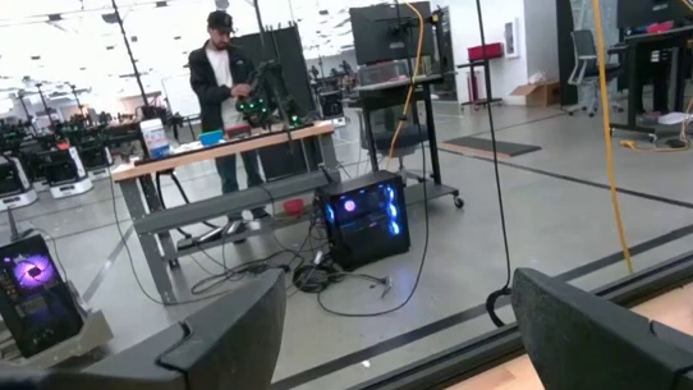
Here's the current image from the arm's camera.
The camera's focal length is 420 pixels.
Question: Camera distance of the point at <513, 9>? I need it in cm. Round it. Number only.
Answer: 472

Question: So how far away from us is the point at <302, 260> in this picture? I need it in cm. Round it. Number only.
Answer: 243

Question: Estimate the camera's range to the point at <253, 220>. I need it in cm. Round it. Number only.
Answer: 288

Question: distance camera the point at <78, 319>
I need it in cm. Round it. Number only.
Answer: 199

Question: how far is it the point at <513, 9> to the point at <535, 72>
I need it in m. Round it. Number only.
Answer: 0.75

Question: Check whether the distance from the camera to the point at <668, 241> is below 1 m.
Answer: No

